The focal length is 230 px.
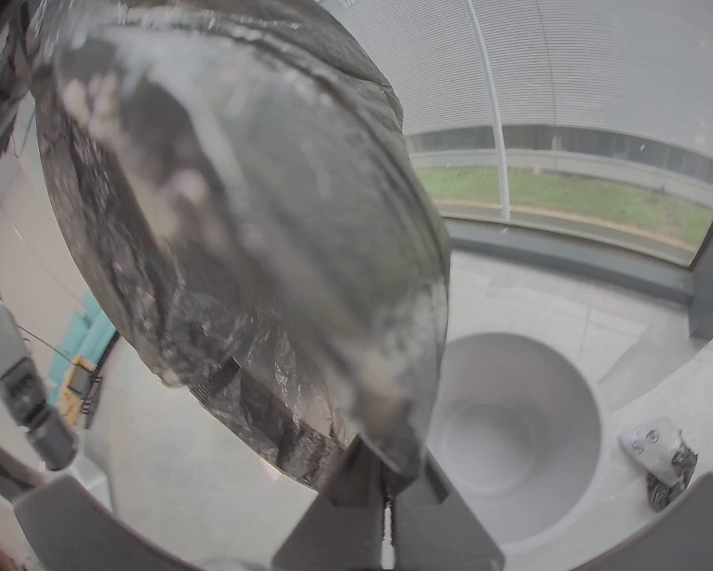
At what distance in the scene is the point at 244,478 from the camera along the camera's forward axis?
1.568 ft

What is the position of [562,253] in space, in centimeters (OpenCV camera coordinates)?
(48.2, -8.1, 42.4)

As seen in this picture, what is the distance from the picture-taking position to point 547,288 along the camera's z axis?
43.8cm

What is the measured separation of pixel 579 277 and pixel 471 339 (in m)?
0.433

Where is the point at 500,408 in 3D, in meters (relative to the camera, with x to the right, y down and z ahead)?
(0.254, 0.220, 0.340)

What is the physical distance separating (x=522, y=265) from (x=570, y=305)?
16.1 centimetres

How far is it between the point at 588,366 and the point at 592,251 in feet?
0.910

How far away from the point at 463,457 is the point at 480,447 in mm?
35

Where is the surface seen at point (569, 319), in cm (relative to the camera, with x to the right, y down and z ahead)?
(44.6, 6.9, 37.0)

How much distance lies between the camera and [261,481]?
1.486 feet

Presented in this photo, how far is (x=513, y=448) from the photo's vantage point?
28.7 cm

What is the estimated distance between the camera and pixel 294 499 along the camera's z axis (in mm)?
396

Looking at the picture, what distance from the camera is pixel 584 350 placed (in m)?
0.318

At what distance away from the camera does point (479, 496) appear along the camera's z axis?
0.267 meters

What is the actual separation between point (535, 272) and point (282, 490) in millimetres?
803

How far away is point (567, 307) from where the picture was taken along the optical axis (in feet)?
1.266

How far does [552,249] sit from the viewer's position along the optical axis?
445 millimetres
